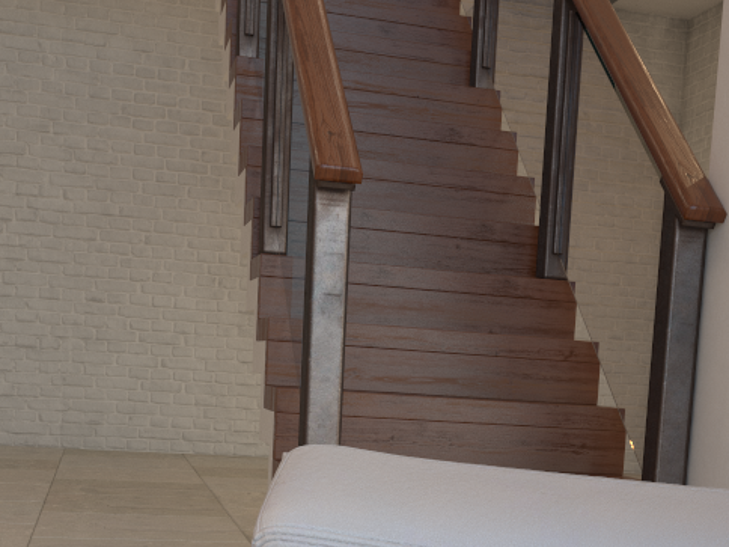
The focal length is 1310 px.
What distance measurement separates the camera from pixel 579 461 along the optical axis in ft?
12.1

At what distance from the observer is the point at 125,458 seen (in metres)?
7.72

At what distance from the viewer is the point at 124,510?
17.0 ft

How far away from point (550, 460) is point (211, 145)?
525 centimetres

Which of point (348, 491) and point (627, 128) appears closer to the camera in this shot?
point (348, 491)

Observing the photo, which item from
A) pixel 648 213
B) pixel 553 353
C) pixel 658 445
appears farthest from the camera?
pixel 553 353

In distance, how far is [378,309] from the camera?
4107mm

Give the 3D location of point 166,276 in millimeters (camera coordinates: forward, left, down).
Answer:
(8461, 1206, 41)

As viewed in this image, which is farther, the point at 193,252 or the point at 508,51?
the point at 193,252

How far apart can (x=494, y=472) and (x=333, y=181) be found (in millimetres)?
1826

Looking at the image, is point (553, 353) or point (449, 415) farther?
point (553, 353)

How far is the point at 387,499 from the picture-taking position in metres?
1.25

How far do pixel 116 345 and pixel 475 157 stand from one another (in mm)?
4007

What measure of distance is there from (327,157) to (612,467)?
4.17ft

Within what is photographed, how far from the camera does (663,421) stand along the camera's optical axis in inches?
128

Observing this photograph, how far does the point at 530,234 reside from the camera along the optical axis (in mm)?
4476

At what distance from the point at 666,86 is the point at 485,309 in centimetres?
541

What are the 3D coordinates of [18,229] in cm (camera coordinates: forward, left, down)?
(832, 203, -22)

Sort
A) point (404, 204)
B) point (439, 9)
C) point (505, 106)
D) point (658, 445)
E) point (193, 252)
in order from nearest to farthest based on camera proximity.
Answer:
point (658, 445)
point (404, 204)
point (505, 106)
point (439, 9)
point (193, 252)

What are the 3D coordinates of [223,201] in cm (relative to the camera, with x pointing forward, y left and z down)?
(856, 85, -41)

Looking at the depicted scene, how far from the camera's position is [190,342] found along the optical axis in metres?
8.47

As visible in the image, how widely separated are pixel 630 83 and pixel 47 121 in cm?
534

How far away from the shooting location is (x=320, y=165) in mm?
3051
